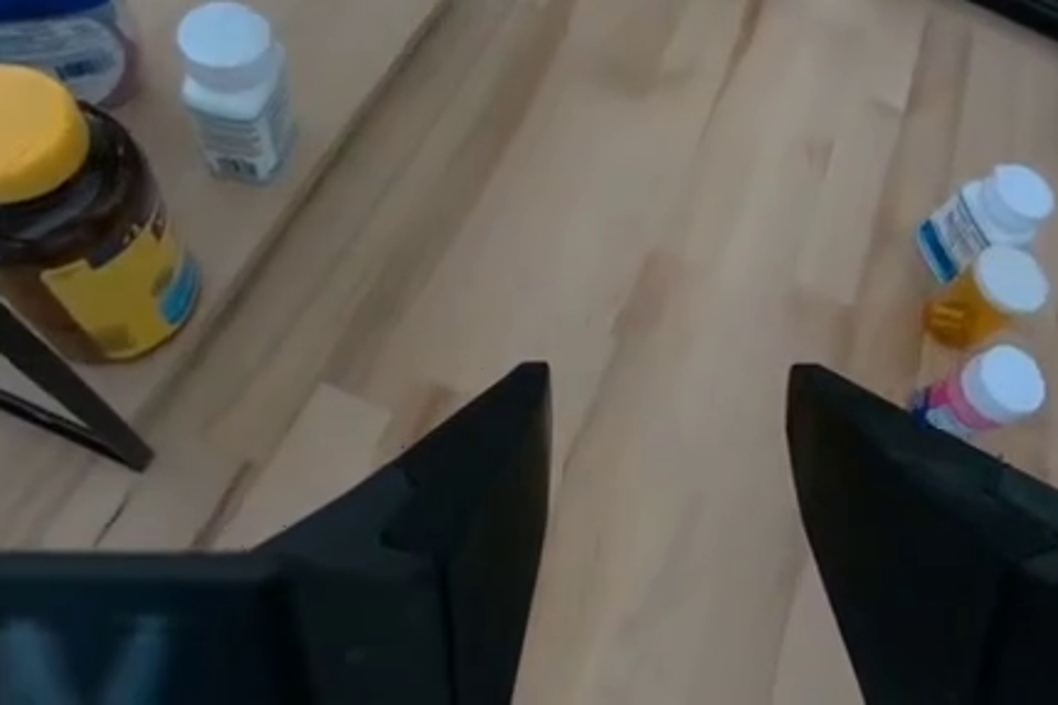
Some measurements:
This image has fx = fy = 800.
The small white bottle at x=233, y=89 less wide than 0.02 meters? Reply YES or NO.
NO
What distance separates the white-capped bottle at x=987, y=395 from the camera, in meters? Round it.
0.43 meters, roughly.
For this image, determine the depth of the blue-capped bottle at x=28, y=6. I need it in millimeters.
It's about 345 millimeters away.
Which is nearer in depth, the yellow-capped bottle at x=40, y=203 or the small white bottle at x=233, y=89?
It looks like the yellow-capped bottle is nearer.
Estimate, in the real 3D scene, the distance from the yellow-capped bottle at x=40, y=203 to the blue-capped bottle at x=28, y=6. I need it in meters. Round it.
Just about 0.13 meters.
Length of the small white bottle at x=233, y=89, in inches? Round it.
3 inches end to end.
